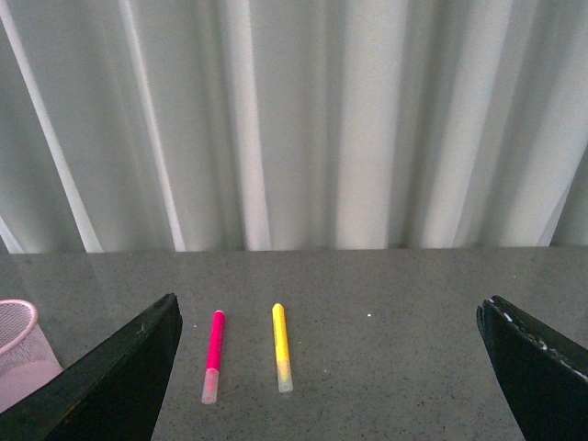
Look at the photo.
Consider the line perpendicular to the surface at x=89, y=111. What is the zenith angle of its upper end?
87 deg.
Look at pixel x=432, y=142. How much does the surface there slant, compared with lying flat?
87 deg.
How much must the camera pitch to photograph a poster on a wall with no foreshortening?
28 deg.
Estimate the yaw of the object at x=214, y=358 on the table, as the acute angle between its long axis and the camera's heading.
5 deg.
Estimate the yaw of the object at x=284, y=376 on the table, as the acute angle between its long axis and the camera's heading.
5 deg.
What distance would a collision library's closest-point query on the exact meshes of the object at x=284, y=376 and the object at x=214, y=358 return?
2.5 in.
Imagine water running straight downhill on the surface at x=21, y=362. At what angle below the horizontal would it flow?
77 deg.
